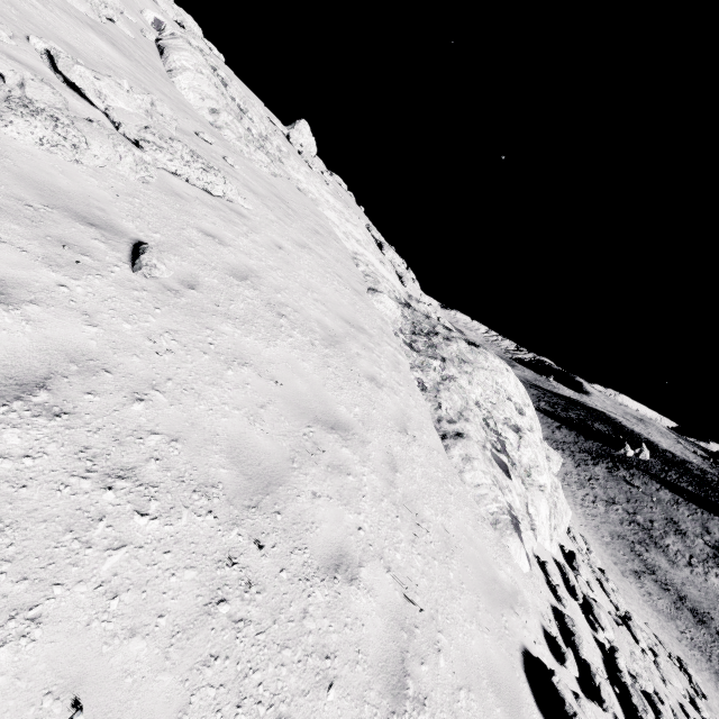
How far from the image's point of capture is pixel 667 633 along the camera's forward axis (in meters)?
24.1

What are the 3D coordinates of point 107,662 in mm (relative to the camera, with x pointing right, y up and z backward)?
(-1515, -1819, -2160)

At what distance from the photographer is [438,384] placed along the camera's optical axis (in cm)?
1048

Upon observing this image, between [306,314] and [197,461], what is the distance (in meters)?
4.52

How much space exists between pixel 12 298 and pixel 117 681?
326cm

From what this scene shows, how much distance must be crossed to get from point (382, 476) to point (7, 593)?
422 cm

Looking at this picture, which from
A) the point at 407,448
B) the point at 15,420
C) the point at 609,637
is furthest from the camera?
the point at 609,637

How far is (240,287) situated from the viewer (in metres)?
6.37

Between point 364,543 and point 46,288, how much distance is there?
4404 mm

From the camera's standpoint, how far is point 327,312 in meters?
8.43

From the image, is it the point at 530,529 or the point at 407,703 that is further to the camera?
the point at 530,529

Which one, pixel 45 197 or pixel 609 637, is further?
pixel 609 637

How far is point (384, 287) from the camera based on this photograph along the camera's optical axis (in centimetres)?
1409

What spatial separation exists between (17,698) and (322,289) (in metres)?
8.36

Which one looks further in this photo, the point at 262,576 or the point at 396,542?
the point at 396,542

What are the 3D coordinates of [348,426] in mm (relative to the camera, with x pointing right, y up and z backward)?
(-170, -1063, -5715)

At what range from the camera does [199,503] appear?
321 centimetres

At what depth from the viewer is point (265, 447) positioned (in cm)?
420

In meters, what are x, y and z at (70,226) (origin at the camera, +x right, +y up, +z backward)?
(-3.59, 1.65, -4.46)

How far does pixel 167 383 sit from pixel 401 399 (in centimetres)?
535

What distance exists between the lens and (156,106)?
8.98 metres

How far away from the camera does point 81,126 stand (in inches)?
229

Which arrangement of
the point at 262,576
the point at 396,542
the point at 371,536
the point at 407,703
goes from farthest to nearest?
the point at 396,542
the point at 371,536
the point at 407,703
the point at 262,576
